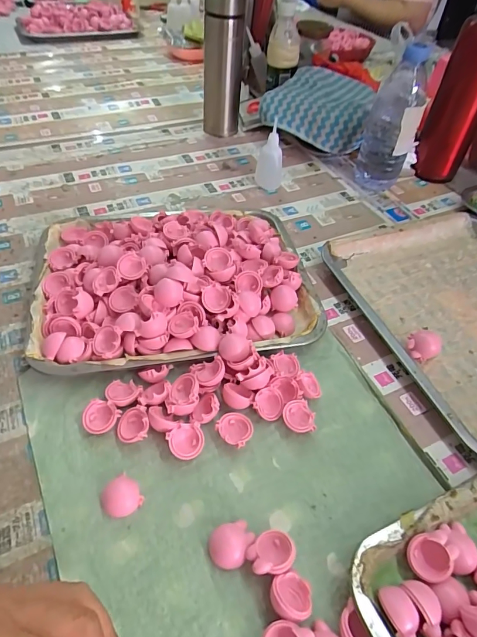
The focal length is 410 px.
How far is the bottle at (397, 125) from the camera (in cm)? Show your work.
Endpoints: (417, 40), (371, 190)
Actual span: about 23.0 cm
Span in pixels = sqrt((417 - 371)^2 + (190 - 40)^2) = 157 px
Depth = focal length * actual span / span in pixels = 410 * 23.0 / 157 = 60.1 cm
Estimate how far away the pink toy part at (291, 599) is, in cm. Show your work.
Endpoints: (291, 570), (291, 621)
Actual span: about 3.4 cm
Span in pixels = 621 - 570 = 51 px
Depth = focal length * actual span / span in pixels = 410 * 3.4 / 51 = 27.3 cm
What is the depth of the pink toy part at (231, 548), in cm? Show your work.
Endpoints: (231, 522), (231, 570)
Actual span: about 3.5 cm
Span in pixels = 570 - 522 = 48 px
Depth = focal length * actual span / span in pixels = 410 * 3.5 / 48 = 29.9 cm
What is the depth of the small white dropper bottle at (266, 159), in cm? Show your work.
Endpoints: (275, 119), (275, 191)
Actual span: about 10.8 cm
Span in pixels = 191 - 119 = 72 px
Depth = focal length * actual span / span in pixels = 410 * 10.8 / 72 = 61.5 cm
